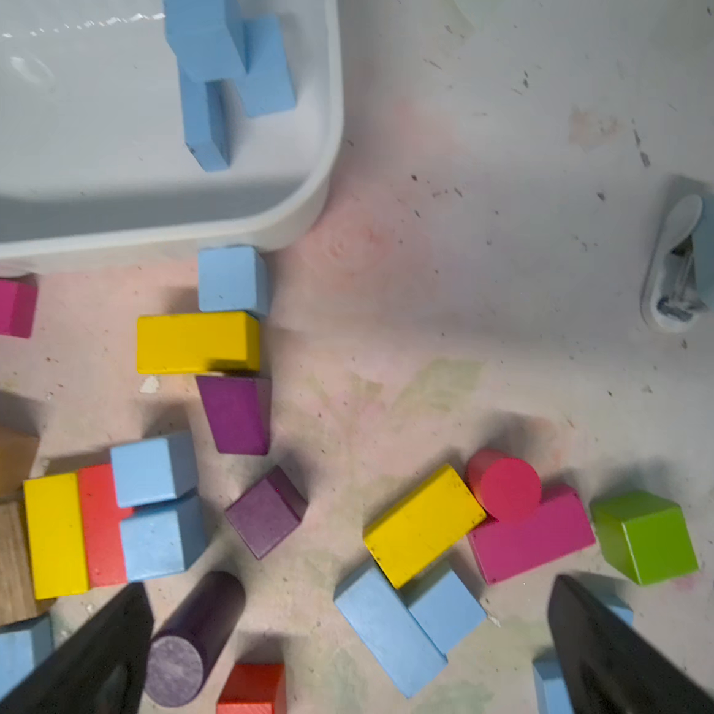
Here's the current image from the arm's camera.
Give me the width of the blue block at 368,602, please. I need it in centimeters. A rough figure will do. 3 cm
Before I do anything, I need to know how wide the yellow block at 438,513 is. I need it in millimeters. 33 mm
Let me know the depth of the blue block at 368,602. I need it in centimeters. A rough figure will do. 21 cm
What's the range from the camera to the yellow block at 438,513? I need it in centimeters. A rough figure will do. 22 cm
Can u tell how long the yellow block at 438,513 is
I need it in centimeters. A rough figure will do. 6 cm
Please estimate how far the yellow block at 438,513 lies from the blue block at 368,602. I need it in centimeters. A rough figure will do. 6 cm
